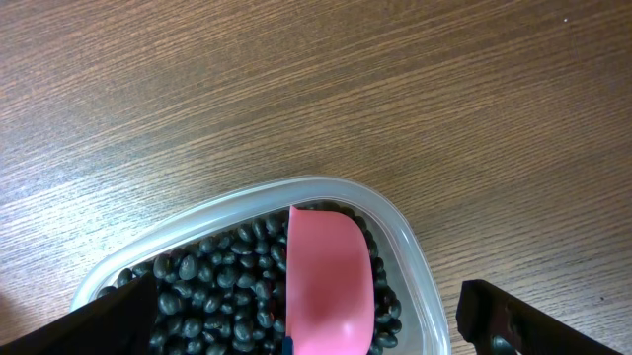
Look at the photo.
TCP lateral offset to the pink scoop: 0.3 in to the right
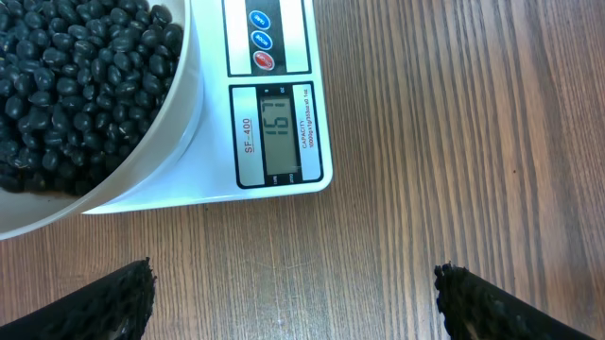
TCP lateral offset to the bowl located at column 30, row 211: 5.3 in to the left
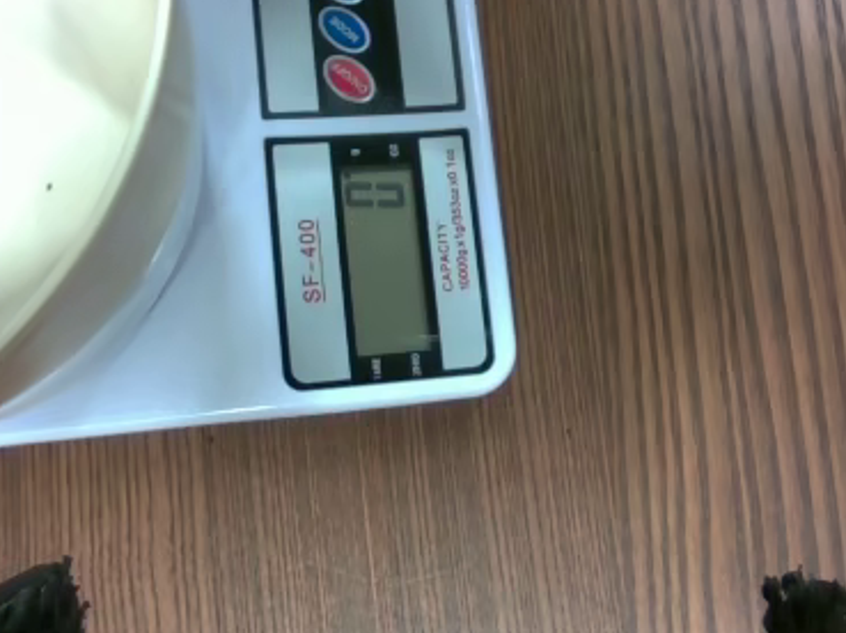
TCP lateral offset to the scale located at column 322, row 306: 1.3 in to the left
